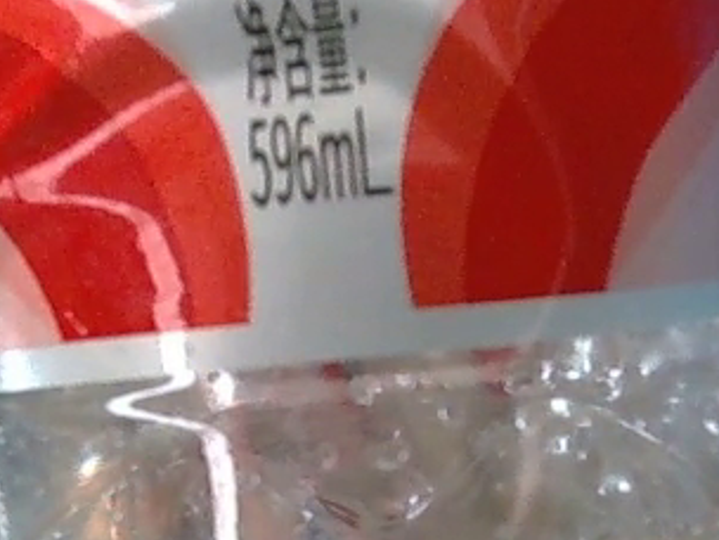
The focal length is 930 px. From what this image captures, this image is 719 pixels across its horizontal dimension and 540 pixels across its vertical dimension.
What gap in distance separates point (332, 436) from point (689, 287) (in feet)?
0.092

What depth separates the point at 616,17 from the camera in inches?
2.50

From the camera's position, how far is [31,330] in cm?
6.4

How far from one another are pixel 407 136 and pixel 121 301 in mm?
22

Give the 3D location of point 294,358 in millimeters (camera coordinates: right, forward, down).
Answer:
(-4, 62, 6)

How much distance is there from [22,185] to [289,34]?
0.021 meters

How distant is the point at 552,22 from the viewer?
0.062 metres

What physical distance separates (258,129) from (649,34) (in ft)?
0.090

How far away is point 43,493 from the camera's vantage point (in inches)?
2.60

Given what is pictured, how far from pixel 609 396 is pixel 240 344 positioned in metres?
0.027

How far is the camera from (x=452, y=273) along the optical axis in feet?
0.205

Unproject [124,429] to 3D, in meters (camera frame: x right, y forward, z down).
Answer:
(-0.016, 0.064, 0.011)

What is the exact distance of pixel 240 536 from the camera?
64 mm

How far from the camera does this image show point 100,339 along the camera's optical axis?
6.3cm

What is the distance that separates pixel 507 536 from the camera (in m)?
0.067

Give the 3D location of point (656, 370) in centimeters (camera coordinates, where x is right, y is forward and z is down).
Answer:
(2.2, 6.8, 0.8)

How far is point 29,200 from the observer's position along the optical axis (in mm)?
64
